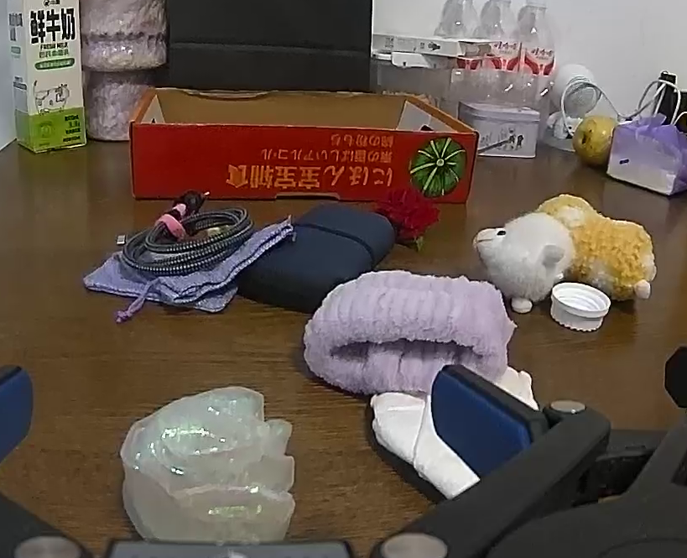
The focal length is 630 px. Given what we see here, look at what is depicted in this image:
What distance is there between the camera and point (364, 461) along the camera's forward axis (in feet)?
0.87

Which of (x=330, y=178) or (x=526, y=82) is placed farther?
(x=526, y=82)

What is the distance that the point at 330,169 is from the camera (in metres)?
0.57

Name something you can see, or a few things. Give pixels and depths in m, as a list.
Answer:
- iridescent crumpled bag (207, 465): 0.189 m

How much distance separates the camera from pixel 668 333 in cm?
39.3

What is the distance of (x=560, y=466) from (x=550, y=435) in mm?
11

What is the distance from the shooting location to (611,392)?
1.069 feet

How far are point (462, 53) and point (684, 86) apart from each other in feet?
1.78

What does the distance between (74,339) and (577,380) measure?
0.28m

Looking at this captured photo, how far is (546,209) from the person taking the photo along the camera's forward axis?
0.44 meters

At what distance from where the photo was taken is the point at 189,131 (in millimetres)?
523

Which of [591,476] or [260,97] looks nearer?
[591,476]

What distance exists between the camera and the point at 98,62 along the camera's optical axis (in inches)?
27.02

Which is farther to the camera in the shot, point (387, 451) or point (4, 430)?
point (387, 451)

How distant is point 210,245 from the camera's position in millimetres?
376

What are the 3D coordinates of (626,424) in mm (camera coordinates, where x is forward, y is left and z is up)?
(301, -151, -78)

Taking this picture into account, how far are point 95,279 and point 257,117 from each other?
42.3cm

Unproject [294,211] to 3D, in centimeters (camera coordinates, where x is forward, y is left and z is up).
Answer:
(55.0, 4.3, 6.0)
